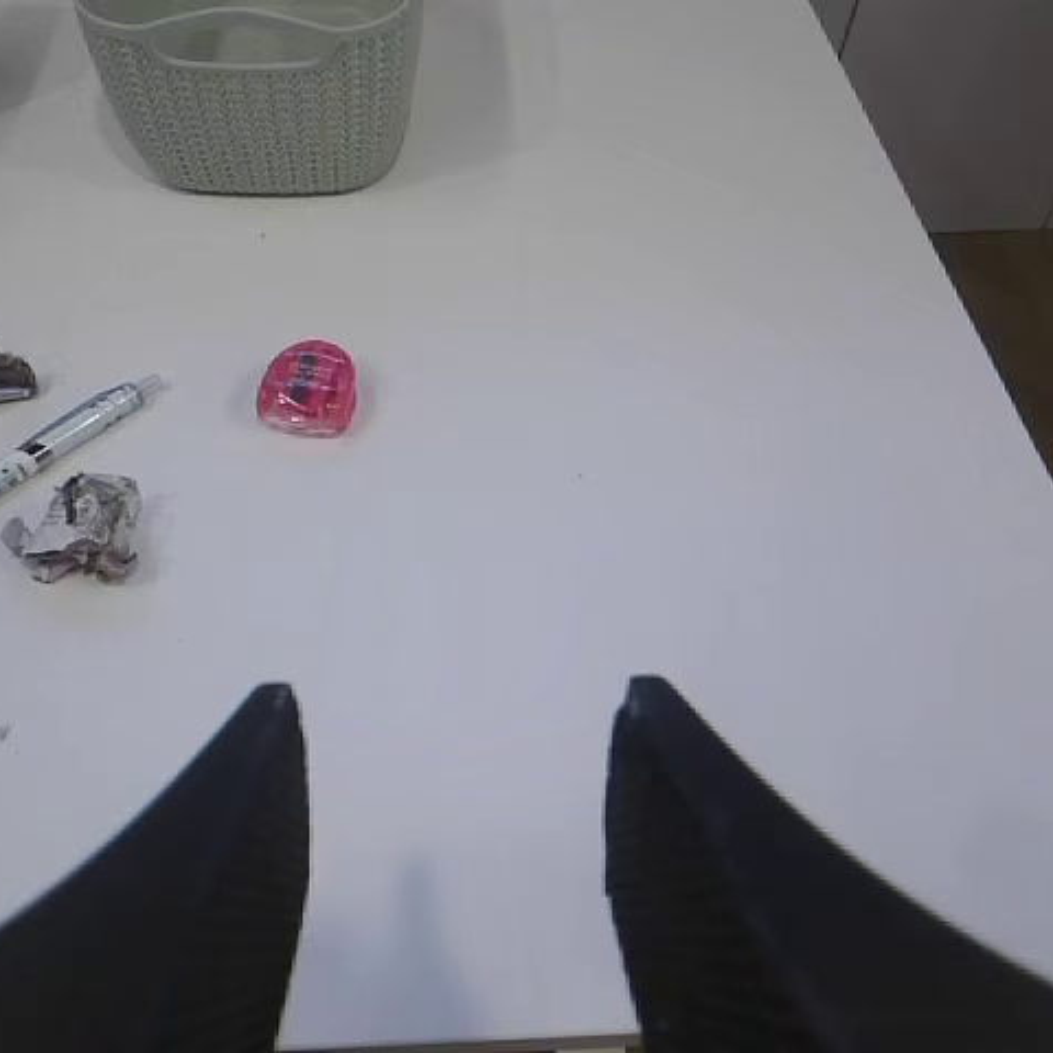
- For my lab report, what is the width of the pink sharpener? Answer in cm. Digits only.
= 3.9
